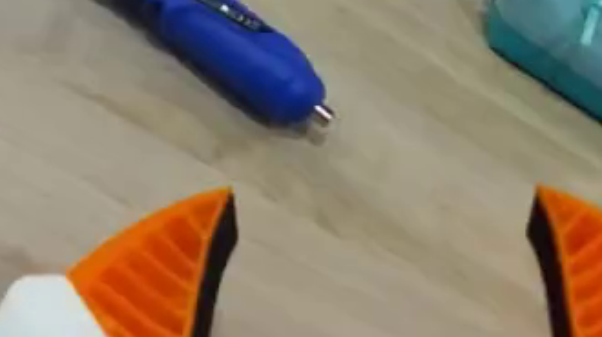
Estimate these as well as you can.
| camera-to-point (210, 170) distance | 19.7 cm. |
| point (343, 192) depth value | 23.4 cm. |
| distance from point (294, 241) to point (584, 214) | 9.9 cm. |
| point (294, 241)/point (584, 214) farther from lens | Point (294, 241). |
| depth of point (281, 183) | 21.5 cm. |
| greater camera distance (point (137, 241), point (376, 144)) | Point (376, 144). |
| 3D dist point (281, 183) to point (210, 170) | 2.7 cm. |
